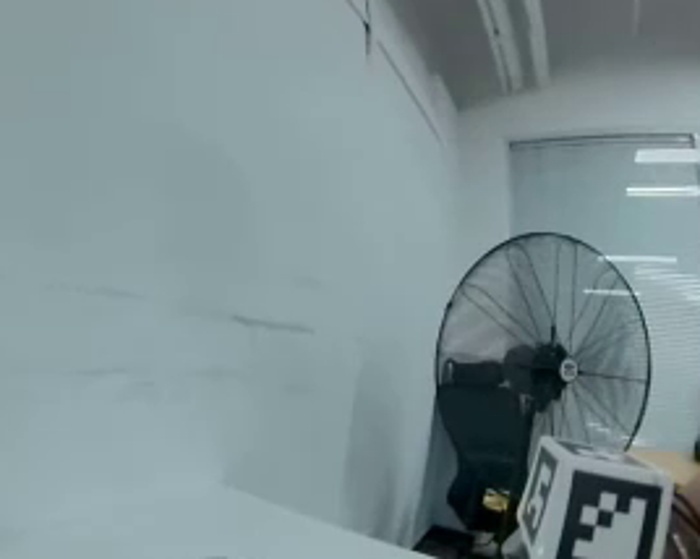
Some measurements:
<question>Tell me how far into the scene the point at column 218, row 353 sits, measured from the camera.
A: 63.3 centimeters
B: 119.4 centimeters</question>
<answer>A</answer>
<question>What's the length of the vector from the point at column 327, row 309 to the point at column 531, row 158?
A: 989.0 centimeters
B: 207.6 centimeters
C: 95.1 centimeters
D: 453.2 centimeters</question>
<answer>B</answer>
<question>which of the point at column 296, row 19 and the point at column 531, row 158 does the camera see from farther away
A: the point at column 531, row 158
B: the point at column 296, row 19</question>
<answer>A</answer>
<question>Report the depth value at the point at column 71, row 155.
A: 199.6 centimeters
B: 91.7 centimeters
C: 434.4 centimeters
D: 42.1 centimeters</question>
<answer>D</answer>
